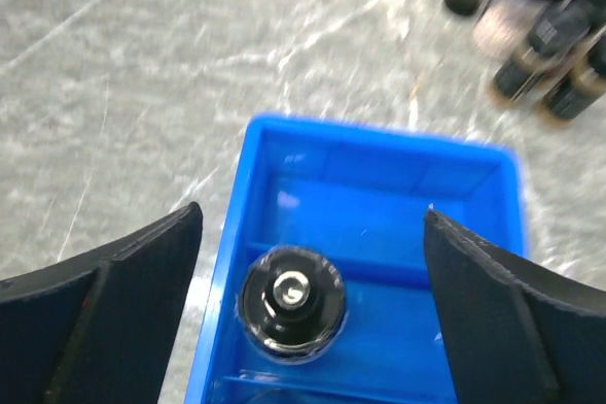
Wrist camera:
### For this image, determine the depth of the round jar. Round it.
0.21 metres

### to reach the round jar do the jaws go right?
no

